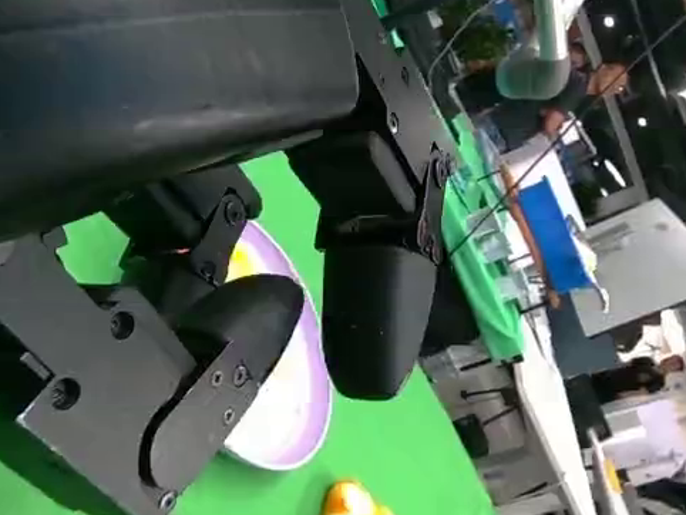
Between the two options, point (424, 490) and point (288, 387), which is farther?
point (424, 490)

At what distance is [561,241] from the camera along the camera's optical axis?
1.104 metres

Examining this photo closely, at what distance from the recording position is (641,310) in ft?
4.506

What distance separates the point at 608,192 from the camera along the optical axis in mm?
4968

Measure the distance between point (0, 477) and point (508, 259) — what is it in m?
1.024

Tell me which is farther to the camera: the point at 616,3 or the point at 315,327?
the point at 616,3

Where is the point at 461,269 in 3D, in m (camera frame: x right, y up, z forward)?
(0.228, -0.023, 1.069)

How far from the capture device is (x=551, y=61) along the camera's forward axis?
4.812 ft

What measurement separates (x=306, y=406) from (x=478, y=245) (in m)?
0.713

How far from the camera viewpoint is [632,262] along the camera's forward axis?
59.16 inches

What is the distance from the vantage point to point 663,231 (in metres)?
1.540

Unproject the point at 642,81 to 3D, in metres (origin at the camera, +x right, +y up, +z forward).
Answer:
(2.729, 1.611, 4.983)

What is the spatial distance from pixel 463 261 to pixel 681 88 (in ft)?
16.419

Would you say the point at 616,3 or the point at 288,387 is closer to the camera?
the point at 288,387

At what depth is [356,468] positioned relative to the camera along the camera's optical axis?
0.503 meters

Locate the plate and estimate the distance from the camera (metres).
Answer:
(293, 407), 0.436 metres

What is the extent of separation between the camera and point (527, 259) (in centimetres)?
114.3

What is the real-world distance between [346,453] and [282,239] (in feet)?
0.682
